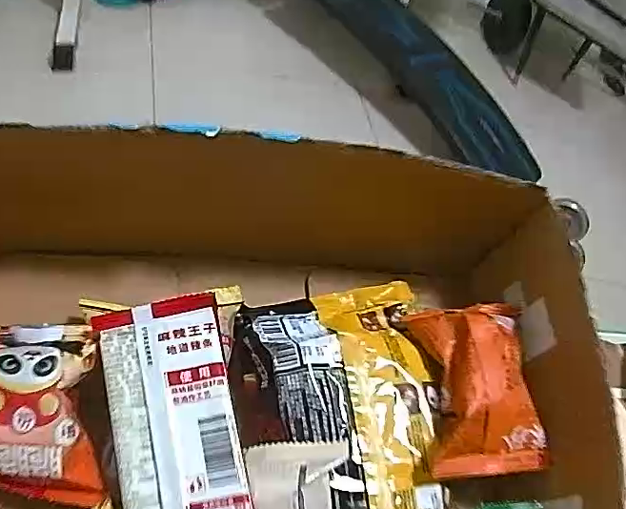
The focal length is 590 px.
Give me the range from the camera to the surface at (x=516, y=113). No need to be exact. Tell me briefly.
Answer: 2.0 m.
Give me the range from the camera to the surface at (x=88, y=110). No need to be exact. Tell me briefly.
Answer: 1.5 m.
Give me the range from the camera to the surface at (x=18, y=98). No need to be exact. Tell me briefly.
Answer: 1.4 m.
Give me the range from the camera to the surface at (x=442, y=119). No need to be exact. Tell me briefly.
Answer: 1.5 m.
Give me the range from the camera to the surface at (x=121, y=36). No need to be exact. Tell me briefly.
Answer: 1.7 m.
Distance from the surface at (x=18, y=98) to the surface at (x=442, y=119)? No need to be exact. Tell me briefly.
Answer: About 1.1 m apart.
If I drew a straight line from the surface at (x=88, y=110) to the surface at (x=261, y=458), how long would it be? No need to be exact. Tell me briefly.
Answer: ~1.4 m
